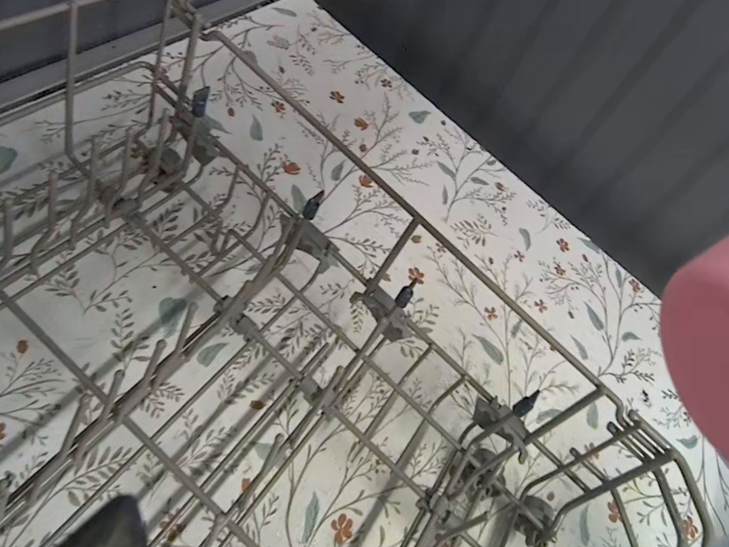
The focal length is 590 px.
[request] how far apart the spot at (429, 185) and the spot at (659, 459)
Give it in mm. Reply in plain English.
[reply] It comes to 343 mm.
[request] how far apart the spot at (364, 510) and the spot at (138, 307)
Give it in mm. Reply in plain English.
[reply] It comes to 208 mm.
[request] how far apart the spot at (31, 544) and the spot at (109, 487)
Give it in mm. Reply in plain English.
[reply] It comes to 49 mm.
[request] I'm trying to tell which is farther from the camera, the spot at (364, 510) or the spot at (659, 459). Reply in plain English.
[reply] The spot at (364, 510) sits farther back.
[request] camera to the spot at (109, 487) longer than camera to the spot at (429, 185)?
[reply] no
[request] What's the z-distance of the spot at (12, 128) from the camera? Give it in mm. Reply in plain English.
[reply] 490 mm.
[request] Of the spot at (31, 544) and the spot at (138, 307), which is a longer way from the camera? Reply in plain English.
[reply] The spot at (138, 307), it's more distant.
